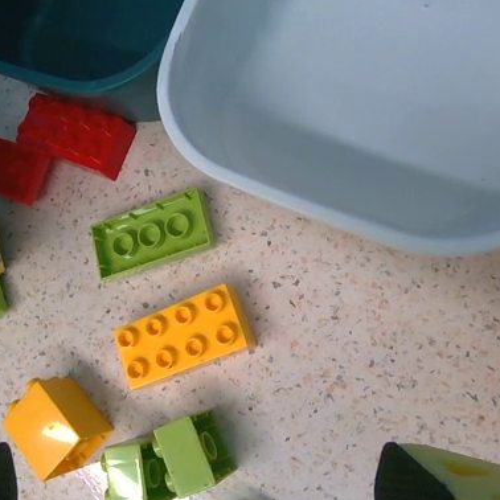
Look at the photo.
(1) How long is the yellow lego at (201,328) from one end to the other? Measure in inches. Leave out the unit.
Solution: 2.6
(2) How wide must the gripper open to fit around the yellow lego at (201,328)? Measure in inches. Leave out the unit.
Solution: 1.2
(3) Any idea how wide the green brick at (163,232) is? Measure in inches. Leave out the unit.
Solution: 1.3
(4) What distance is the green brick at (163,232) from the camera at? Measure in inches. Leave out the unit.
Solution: 10.7
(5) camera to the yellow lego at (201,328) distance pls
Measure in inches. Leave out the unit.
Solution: 9.6
